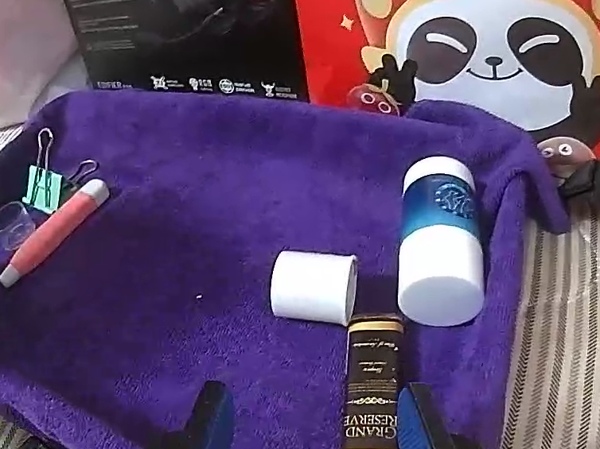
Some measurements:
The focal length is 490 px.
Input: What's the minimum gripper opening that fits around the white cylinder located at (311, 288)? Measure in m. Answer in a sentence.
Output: In reality, the white cylinder located at (311, 288) is 0.03 m wide.
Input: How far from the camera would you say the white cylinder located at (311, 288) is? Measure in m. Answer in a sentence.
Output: Seen from the camera, the white cylinder located at (311, 288) lies at a depth of 0.19 m.
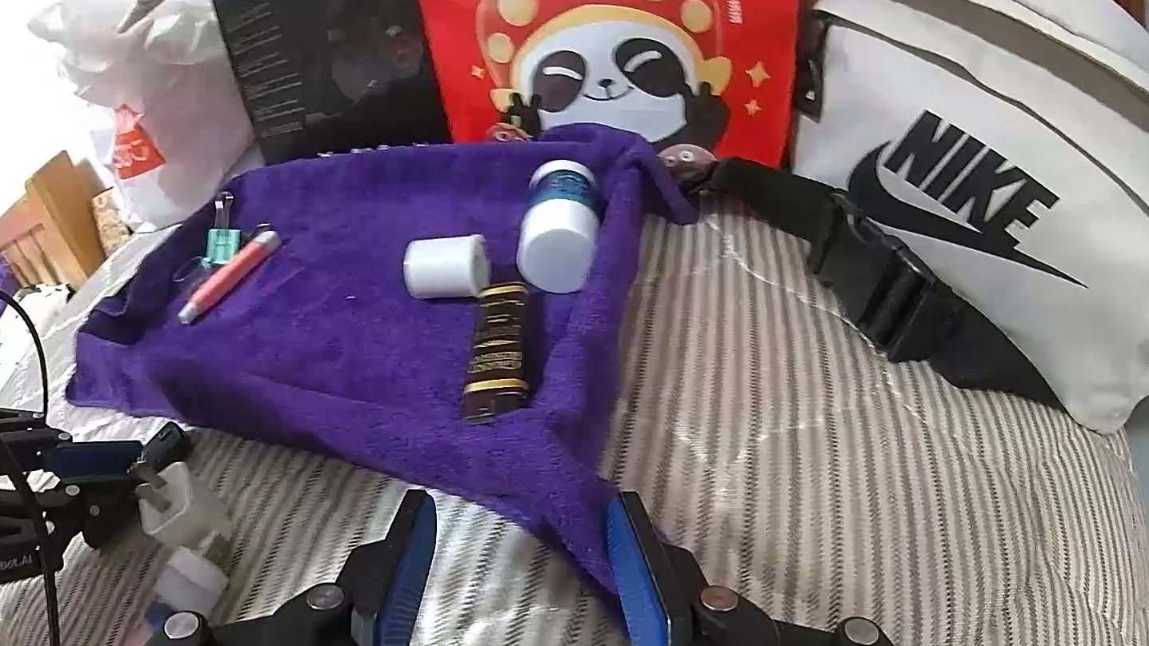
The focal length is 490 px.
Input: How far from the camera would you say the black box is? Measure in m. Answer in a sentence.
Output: Seen from the camera, the black box lies at a depth of 0.26 m.
